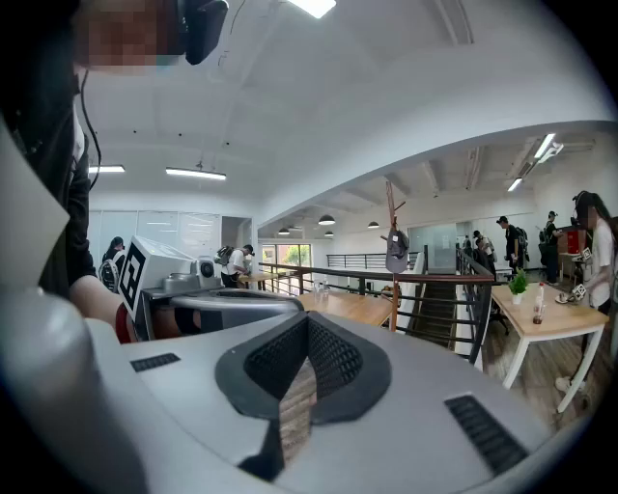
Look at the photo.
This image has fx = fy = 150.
Operator: Along the viewing direction, how far away is the surface at <420, 179>? A rough figure will do.
Robot: The surface at <420, 179> lies at roughly 3.7 meters from the camera.
Operator: Identify the one closer to the camera: the surface at <328, 171> or the surface at <360, 253>.
Robot: In this photo, of the surface at <328, 171> and the surface at <360, 253>, the one closer to the camera is the surface at <328, 171>.
Operator: What's the depth to the surface at <435, 231>? A rough figure will do.
Robot: The surface at <435, 231> has a depth from the camera of 4.9 meters.
Operator: Depth ordering question: the surface at <421, 275> in front of the surface at <336, 240> relative to the camera?
Robot: Yes.
